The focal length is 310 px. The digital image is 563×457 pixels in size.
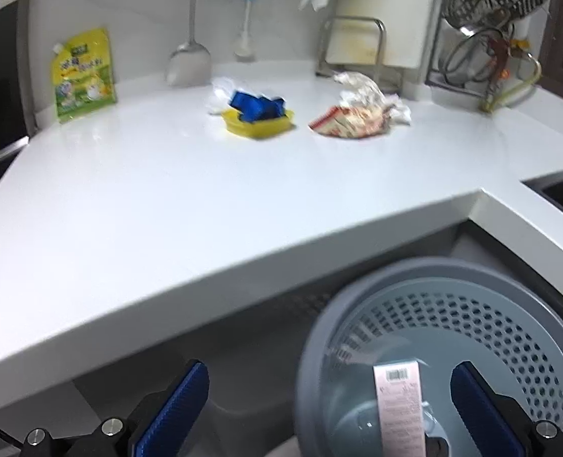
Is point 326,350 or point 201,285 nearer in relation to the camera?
point 201,285

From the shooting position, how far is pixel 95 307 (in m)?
0.13

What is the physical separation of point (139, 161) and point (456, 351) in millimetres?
399

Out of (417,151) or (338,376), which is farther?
(417,151)

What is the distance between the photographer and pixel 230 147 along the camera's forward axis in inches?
11.45

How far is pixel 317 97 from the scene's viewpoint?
503 millimetres

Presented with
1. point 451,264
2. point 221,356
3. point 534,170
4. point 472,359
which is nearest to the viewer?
point 221,356

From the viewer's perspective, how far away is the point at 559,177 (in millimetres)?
347

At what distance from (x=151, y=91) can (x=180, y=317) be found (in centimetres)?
58.6

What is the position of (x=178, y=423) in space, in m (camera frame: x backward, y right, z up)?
(-0.081, -0.035, -0.060)

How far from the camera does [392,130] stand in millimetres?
369

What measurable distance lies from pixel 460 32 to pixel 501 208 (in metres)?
0.46

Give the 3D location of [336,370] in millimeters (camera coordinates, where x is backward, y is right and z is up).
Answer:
(-247, 46, -124)

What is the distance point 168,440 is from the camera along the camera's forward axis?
72mm

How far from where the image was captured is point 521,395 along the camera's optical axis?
22.2 centimetres

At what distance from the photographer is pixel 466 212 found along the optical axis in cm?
26.3

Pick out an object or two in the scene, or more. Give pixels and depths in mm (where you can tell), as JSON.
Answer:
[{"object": "yellow-green pouch", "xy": [84, 73]}, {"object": "red-and-white snack packet", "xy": [351, 119], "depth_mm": 326}, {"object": "white counter", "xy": [179, 222], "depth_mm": 188}]

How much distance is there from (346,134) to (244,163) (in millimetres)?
123
